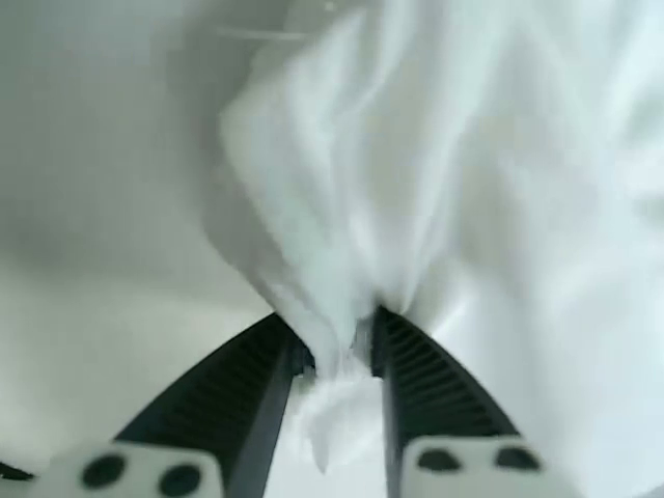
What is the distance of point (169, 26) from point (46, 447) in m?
0.148

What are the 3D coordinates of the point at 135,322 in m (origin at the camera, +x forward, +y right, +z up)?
(0.127, -0.056, -0.020)

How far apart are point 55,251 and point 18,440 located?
0.091m

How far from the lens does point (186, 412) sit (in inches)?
3.48

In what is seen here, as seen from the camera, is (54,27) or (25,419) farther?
(25,419)

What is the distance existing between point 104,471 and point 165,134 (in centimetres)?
7.0

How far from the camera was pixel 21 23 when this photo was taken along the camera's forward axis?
0.088 metres

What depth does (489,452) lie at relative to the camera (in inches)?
3.01

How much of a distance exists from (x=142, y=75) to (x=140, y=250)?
0.143 feet

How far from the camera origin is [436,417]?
88mm

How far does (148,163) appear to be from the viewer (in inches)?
4.32

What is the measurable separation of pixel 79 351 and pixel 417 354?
91 mm

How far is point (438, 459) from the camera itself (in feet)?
0.246

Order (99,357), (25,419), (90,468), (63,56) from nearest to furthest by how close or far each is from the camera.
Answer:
1. (90,468)
2. (63,56)
3. (99,357)
4. (25,419)

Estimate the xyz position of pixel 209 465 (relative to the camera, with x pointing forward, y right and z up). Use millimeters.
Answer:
(73, -21, -34)

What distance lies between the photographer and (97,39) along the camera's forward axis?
91mm

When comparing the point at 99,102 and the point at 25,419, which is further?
the point at 25,419

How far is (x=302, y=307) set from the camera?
12.8 cm

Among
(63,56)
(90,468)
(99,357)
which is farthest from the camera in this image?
(99,357)

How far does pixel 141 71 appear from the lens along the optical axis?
9.7 centimetres

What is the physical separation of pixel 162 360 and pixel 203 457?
6.2 cm

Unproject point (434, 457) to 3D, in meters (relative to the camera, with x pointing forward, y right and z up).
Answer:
(0.076, 0.015, -0.033)

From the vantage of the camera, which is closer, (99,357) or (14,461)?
(99,357)
